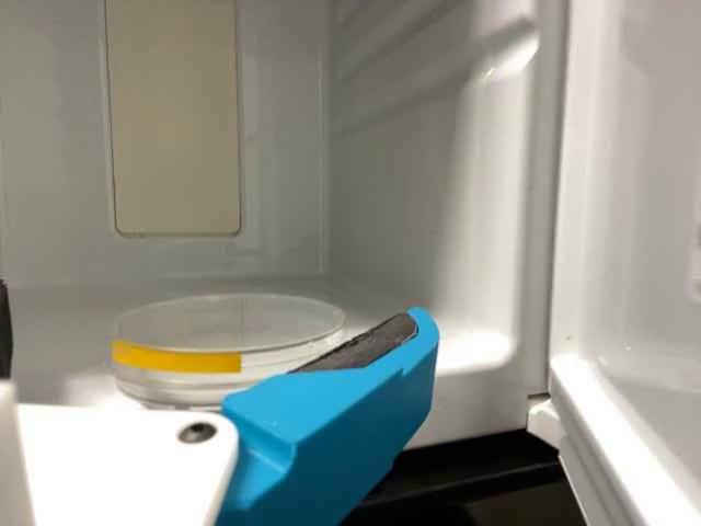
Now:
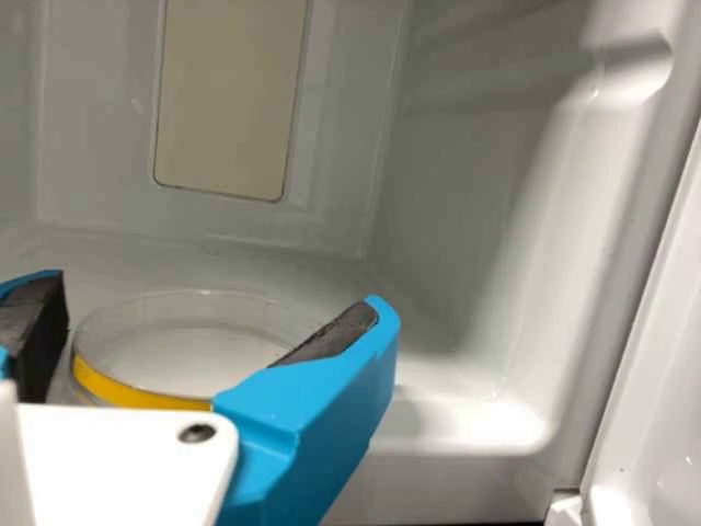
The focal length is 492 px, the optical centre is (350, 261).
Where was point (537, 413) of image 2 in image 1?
[500, 332]
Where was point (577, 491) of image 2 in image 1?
[548, 394]
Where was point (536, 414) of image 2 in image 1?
[499, 333]
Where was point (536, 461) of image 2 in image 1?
[508, 376]
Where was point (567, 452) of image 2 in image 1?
[532, 358]
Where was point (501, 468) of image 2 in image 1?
[479, 381]
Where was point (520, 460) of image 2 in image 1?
[494, 372]
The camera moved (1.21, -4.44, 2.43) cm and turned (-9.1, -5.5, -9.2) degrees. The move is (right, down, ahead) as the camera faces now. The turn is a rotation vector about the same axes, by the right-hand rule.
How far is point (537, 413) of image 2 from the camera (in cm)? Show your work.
In image 1: (500, 332)
Lens distortion: small
With the camera's turn undone = (500, 332) rotated by (9.1, 5.5, 9.2) degrees = (543, 282)
Disparity in y = 282 − 413 = -131 px
Pixels from centre = 282 − 261 = 21 px
Depth = (focal length × move down − pixels from centre × move ahead) / disparity = (492 × (-4.44) − 21 × 2.43) / (-131) = (-2184.48 − 51.03) / (-131) = -2235.51 / (-131) = 17.1 cm
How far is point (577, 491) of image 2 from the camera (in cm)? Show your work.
In image 1: (548, 394)
Lens distortion: small
With the camera's turn undone = (548, 394) rotated by (9.1, 5.5, 9.2) degrees = (579, 351)
Disparity in y = 351 − 491 = -140 px
Pixels from centre = 351 − 261 = 90 px
Depth = (focal length × move down − pixels from centre × move ahead) / disparity = (492 × (-4.44) − 90 × 2.43) / (-140) = (-2184.48 − 218.7) / (-140) = -2403.18 / (-140) = 17.2 cm
